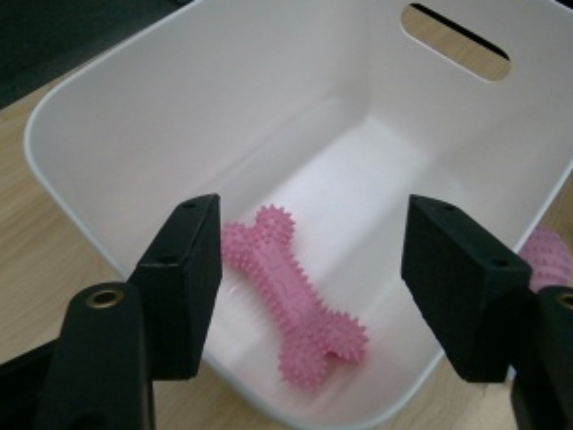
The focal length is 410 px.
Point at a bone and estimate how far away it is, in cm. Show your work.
Position in the image: (293, 293)
Opposite edges: (254, 216), (331, 368)
Span in the image = √((331 − 254)² + (368 − 216)²) = 170 px
Actual span ≈ 10.8 cm
Distance from the camera = focal length × actual span / span in the image = 410 × 10.8 / 170 = 26.0 cm
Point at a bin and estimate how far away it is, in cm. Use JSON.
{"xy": [155, 110], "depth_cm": 22.8}
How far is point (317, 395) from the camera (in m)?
0.25
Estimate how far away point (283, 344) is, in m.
0.24
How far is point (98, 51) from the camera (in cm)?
129.3
